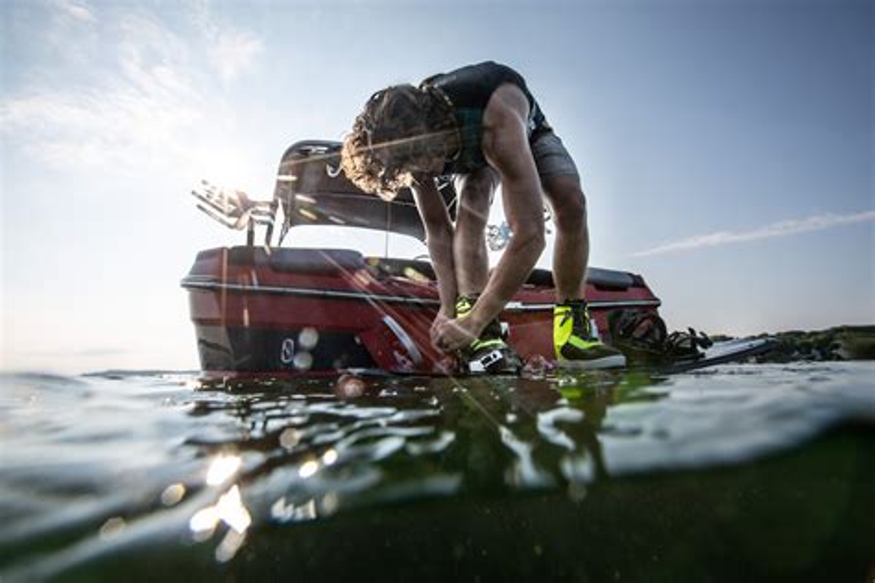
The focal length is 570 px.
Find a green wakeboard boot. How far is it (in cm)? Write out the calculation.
Position in the image: (488, 345)
Endpoints: (458, 297), (503, 373)
Apparent span = √((503 - 458)² + (373 - 297)²) = 88 px
Real span ≈ 32.3 cm
Distance = focal length · real span / apparent span = 570 · 32.3 / 88 = 209.2 cm
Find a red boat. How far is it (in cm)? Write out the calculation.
Position in the image: (346, 283)
Endpoints: (191, 272), (656, 309)
Apparent span = √((656 - 191)² + (309 - 272)²) = 466 px
Real span ≈ 255.2 cm
Distance = focal length · real span / apparent span = 570 · 255.2 / 466 = 312.2 cm
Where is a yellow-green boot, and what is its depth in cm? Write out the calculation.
Position in the image: (580, 340)
Endpoints: (556, 305), (604, 368)
Apparent span = √((604 - 556)² + (368 - 305)²) = 79 px
Real span ≈ 31.9 cm
Distance = focal length · real span / apparent span = 570 · 31.9 / 79 = 230.2 cm
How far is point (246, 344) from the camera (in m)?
2.976
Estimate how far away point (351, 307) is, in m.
3.137
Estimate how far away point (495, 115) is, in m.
2.050
